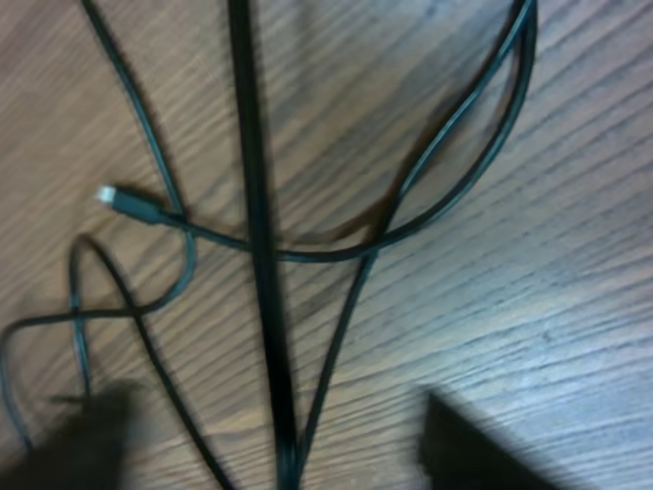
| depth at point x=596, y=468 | 21.7 cm |
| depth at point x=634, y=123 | 16.1 cm |
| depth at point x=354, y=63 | 16.5 cm |
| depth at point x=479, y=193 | 17.7 cm |
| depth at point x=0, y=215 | 21.3 cm |
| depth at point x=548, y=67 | 15.8 cm |
